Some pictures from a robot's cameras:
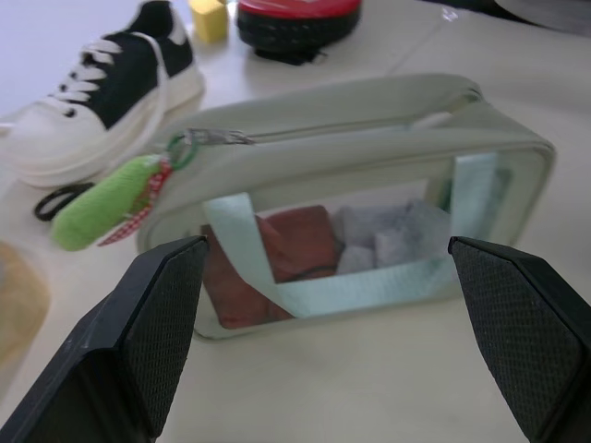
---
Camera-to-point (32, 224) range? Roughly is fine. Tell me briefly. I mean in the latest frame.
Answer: The depth at point (32, 224) is 362 millimeters.
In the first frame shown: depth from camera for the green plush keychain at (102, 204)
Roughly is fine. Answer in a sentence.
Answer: In camera coordinates, the green plush keychain at (102, 204) has a depth of 193 millimeters.
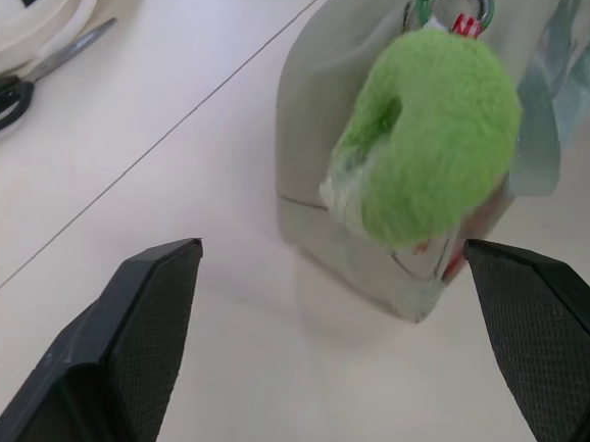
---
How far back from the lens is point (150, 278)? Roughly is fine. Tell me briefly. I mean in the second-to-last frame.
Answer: In camera coordinates, point (150, 278) has a depth of 70 millimeters.
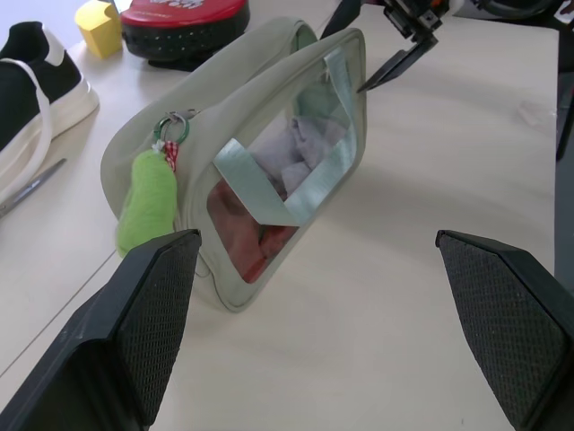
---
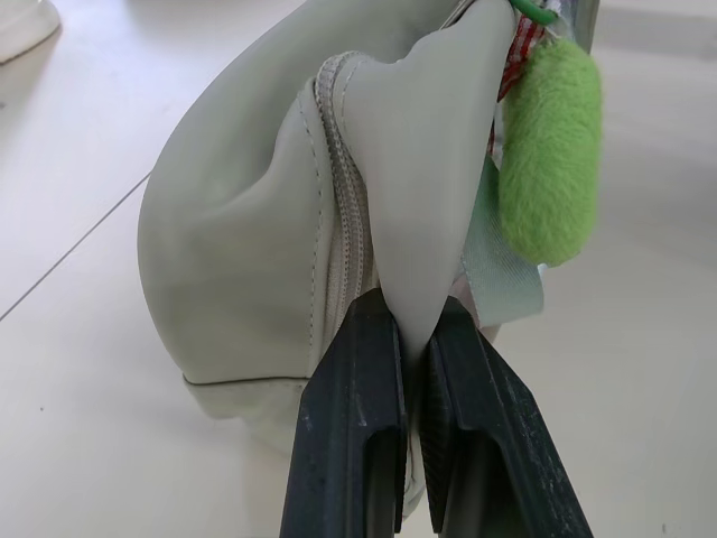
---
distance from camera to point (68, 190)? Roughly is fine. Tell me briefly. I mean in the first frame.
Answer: Along the camera's viewing axis, point (68, 190) is 379 millimeters out.
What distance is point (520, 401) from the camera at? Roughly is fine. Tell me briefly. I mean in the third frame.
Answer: The depth of point (520, 401) is 67 millimeters.
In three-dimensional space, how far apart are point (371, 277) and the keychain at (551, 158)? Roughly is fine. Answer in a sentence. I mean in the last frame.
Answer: The 3D distance between point (371, 277) and the keychain at (551, 158) comes to 49 millimeters.
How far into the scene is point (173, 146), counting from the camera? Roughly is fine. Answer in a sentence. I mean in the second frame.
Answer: Seen from the camera, point (173, 146) lies at a depth of 303 millimeters.
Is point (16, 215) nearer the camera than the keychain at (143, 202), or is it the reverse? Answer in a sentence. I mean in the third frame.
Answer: Comparing point (16, 215) with the keychain at (143, 202), the nearer to the camera is the keychain at (143, 202).
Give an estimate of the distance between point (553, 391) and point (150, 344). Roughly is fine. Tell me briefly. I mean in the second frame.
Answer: The Euclidean distance from point (553, 391) to point (150, 344) measures 69 millimeters.
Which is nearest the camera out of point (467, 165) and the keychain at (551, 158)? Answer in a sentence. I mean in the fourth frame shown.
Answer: Comparing point (467, 165) with the keychain at (551, 158), the nearer to the camera is point (467, 165).
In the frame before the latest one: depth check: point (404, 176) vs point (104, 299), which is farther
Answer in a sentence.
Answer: When point (404, 176) and point (104, 299) are compared by camera distance, the farther is point (404, 176).
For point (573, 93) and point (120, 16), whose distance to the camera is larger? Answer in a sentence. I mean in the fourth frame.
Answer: In terms of distance to the camera, between point (573, 93) and point (120, 16) the larger belongs to point (120, 16).
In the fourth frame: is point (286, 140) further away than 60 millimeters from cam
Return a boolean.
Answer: true
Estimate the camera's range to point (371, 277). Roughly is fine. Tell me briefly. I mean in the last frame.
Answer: Point (371, 277) lies at roughly 98 millimeters from the camera.
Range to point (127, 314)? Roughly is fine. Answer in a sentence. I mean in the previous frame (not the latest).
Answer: Relative to the camera, point (127, 314) sits at a depth of 61 millimeters.
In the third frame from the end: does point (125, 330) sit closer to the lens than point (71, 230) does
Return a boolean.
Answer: true
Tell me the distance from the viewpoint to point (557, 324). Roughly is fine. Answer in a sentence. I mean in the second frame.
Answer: As far as I can tell, point (557, 324) is 67 millimeters from the camera.
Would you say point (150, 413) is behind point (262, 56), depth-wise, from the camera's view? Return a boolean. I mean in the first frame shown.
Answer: false
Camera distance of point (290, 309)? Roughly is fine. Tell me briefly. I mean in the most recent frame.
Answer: The photo places point (290, 309) at a depth of 112 millimeters.
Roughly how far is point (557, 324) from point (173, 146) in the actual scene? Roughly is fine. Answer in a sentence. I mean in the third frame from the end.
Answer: The vector from point (557, 324) to point (173, 146) has a length of 281 millimeters.
